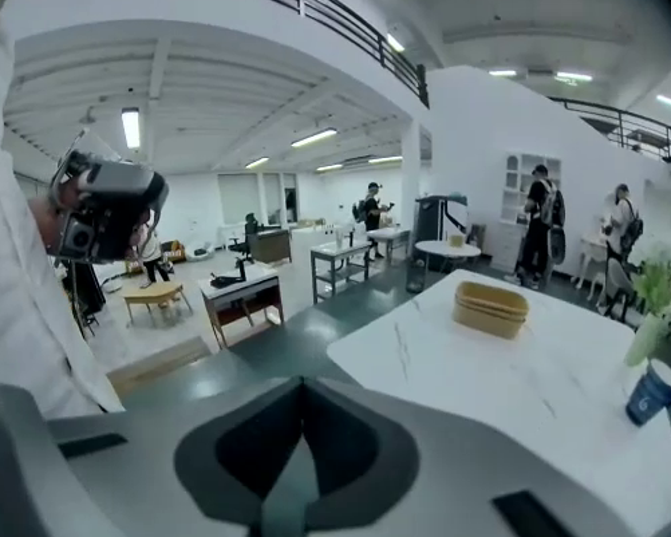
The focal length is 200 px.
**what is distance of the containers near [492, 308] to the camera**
Its depth is about 36.9 centimeters.

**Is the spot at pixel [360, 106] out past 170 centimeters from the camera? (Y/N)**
Y

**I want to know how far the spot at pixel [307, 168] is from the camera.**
I'd estimate 564.9 centimeters.

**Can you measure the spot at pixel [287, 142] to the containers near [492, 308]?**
approx 533.3 centimeters

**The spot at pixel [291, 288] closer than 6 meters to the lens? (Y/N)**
Y

